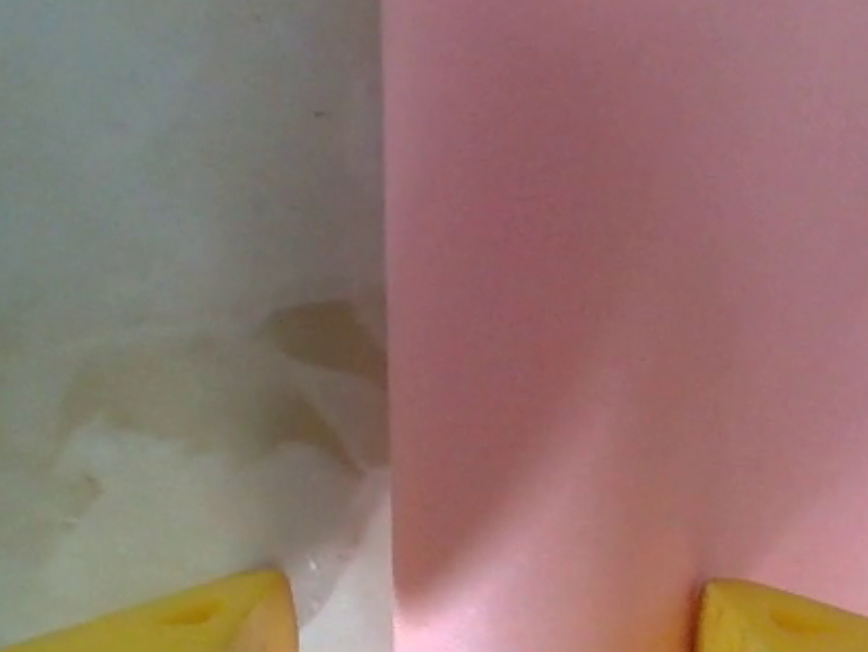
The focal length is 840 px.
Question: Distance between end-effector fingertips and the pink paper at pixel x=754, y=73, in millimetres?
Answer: From the end effector fingertips to the pink paper at pixel x=754, y=73 it is 66 mm.

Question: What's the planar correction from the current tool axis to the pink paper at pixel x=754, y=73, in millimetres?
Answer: To center the pink paper at pixel x=754, y=73 on the tool axis, the gripper moves 27 mm to the right and 56 mm up.

